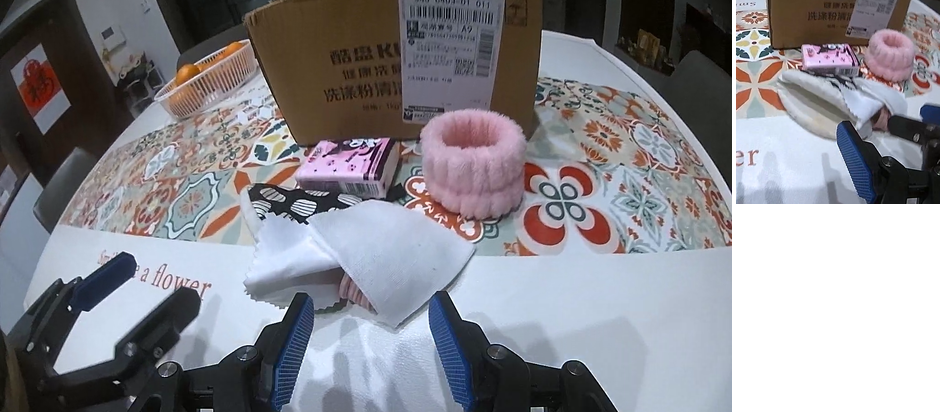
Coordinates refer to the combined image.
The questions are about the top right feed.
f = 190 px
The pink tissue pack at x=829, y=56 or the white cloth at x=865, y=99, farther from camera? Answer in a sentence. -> I'd go with the pink tissue pack.
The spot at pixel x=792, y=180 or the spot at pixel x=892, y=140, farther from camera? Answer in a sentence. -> I'd go with the spot at pixel x=892, y=140.
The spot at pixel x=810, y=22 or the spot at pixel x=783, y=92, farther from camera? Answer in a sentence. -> I'd go with the spot at pixel x=810, y=22.
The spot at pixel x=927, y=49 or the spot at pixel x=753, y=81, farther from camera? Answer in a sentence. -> I'd go with the spot at pixel x=927, y=49.
